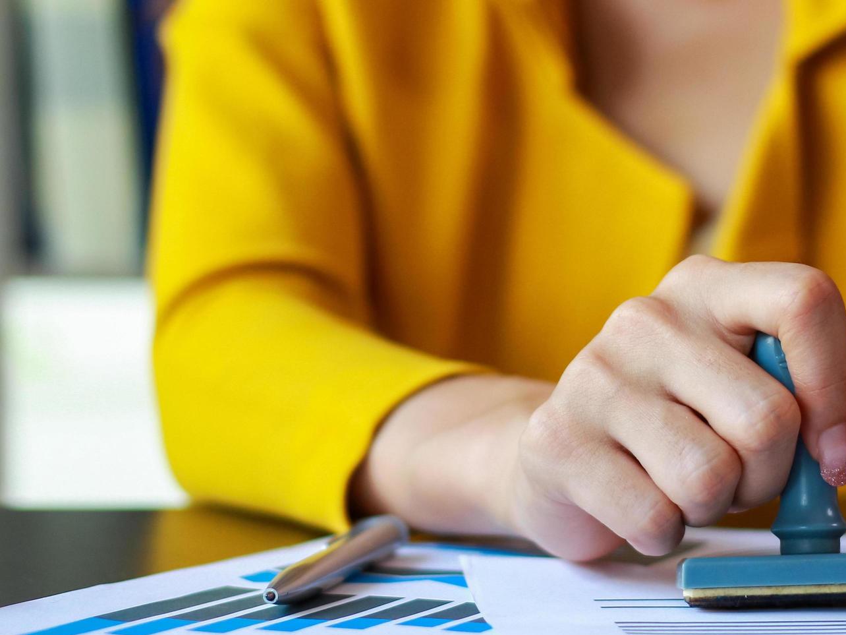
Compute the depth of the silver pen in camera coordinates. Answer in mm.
About 484 mm from the camera.

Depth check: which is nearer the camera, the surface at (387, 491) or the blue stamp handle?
The blue stamp handle, I think.

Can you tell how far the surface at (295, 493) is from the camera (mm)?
Around 625 mm.

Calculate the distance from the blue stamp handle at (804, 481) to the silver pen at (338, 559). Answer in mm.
About 158 mm, straight-line.

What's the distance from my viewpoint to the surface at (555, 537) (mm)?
Roughly 506 mm.

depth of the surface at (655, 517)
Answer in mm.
The camera is 452 mm from the surface at (655, 517).

